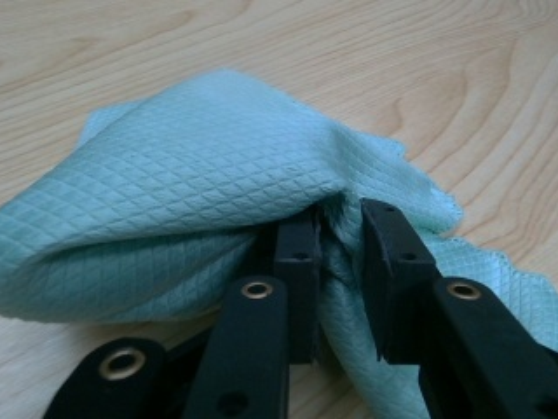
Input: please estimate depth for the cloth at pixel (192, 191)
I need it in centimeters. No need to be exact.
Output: 8 centimeters
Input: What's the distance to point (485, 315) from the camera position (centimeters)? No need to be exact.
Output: 6 centimeters
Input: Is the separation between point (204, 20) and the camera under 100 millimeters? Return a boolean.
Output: False
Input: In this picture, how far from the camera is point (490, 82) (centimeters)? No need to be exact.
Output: 19 centimeters
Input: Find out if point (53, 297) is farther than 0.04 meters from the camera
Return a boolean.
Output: True
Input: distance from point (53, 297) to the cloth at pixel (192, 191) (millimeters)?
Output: 34 millimeters
